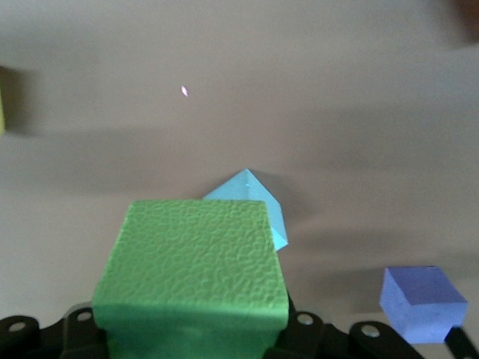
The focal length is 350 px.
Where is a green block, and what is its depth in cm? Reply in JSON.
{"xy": [191, 275], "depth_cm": 11.4}
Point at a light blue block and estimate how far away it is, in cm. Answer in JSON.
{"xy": [247, 187], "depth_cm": 32.0}
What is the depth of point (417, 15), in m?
0.275
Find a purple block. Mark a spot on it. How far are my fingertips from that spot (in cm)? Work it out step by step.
Where the fingertips would meet: pixel (202, 295), depth ≈ 16.4 cm
Purple block: pixel (423, 304), depth ≈ 36.1 cm
Forward = object depth - fingertip depth = 36.1 - 16.4 = 19.7 cm
Right of the fingertips ≈ 21.9 cm
Down from the fingertips ≈ 8.4 cm
Straight-line distance = √(forward² + right² + down²) = √(19.7² + 21.9² + 8.4²) = 30.6 cm
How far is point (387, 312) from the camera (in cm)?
41.7
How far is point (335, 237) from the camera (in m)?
0.387
